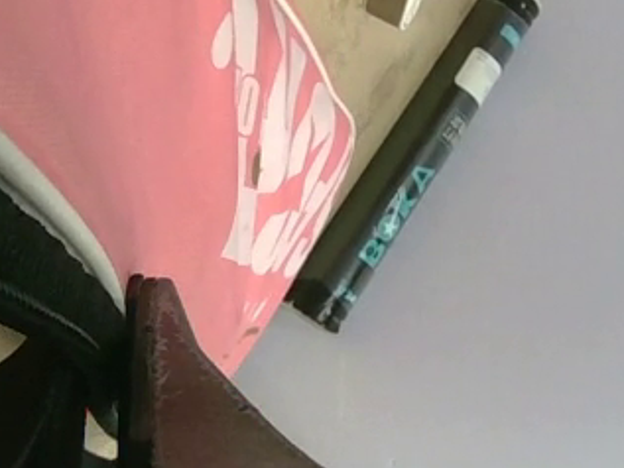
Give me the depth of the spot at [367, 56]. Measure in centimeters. 59.5 cm, roughly.
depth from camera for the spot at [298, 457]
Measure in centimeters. Roughly 8.1 cm from the viewpoint.
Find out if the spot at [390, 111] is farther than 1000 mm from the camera No
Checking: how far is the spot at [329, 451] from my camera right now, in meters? It's about 0.860 m away.
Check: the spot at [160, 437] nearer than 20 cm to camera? Yes
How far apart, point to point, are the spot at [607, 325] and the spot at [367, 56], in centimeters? I'd say 41.7 cm.
